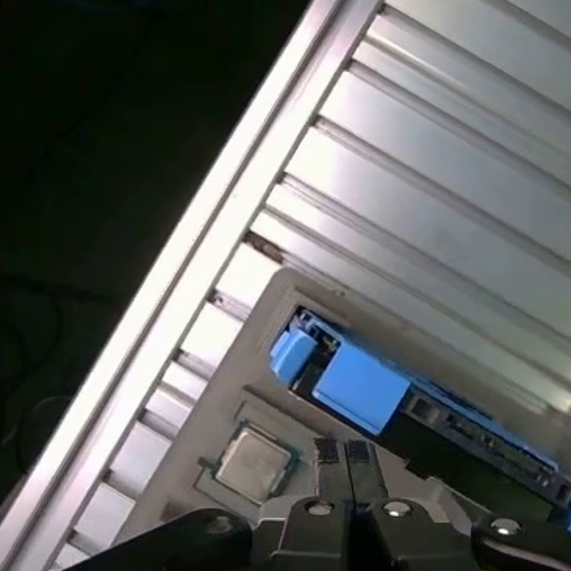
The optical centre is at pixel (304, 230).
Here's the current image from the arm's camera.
(1) Give the position of the processor chip in the camera frame (x right, y down, z forward), in centimetres.
Solution: -2.7, 12.4, 33.6
(2) Give the disk's coordinates in the camera frame, in centimetres, with axes x right, y down, z forward.
Solution: 1.6, 5.0, 20.1
